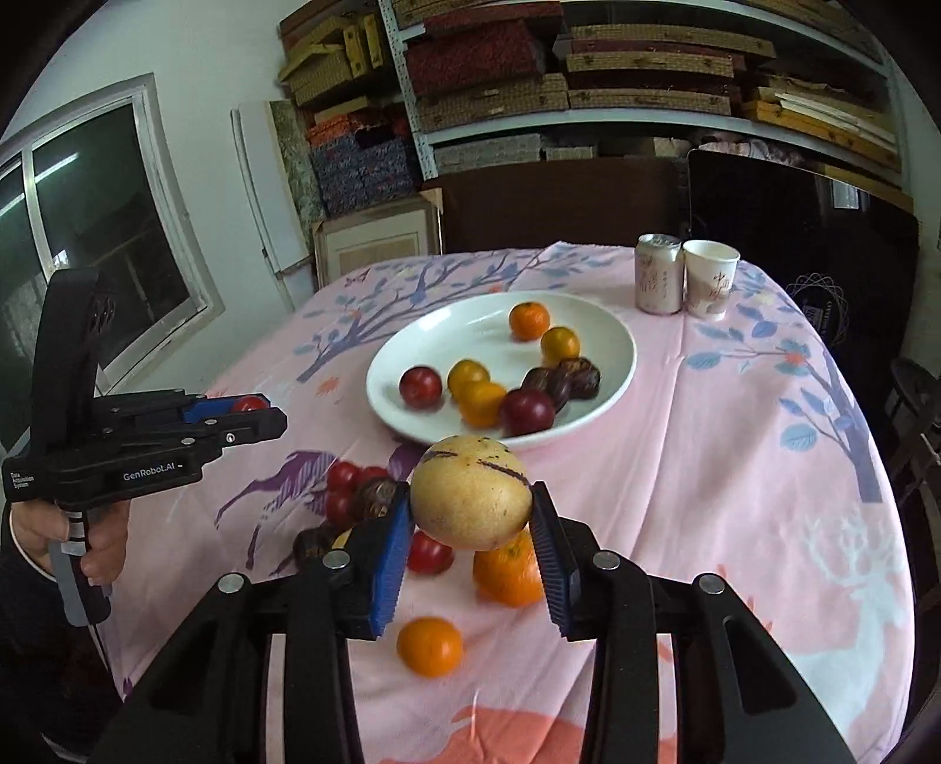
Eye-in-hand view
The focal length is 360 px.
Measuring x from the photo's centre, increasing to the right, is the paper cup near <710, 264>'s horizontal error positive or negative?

positive

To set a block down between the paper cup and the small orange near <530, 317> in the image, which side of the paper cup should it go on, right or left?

left

